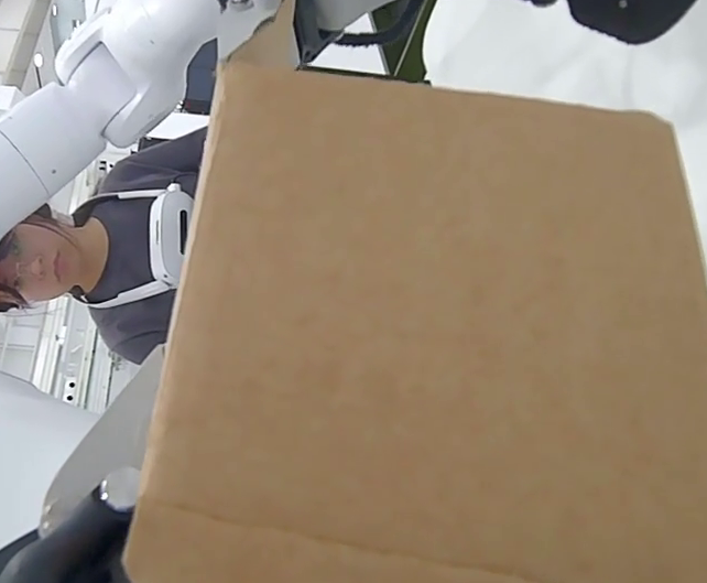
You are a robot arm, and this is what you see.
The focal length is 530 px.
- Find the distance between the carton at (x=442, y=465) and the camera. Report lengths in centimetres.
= 6.6
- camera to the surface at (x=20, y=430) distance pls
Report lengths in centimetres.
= 34.3
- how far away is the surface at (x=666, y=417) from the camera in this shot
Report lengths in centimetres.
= 7.6
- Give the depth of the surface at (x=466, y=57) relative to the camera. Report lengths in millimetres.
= 524
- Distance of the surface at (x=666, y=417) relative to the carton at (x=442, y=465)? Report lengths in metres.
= 0.031
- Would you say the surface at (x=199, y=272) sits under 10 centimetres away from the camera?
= yep
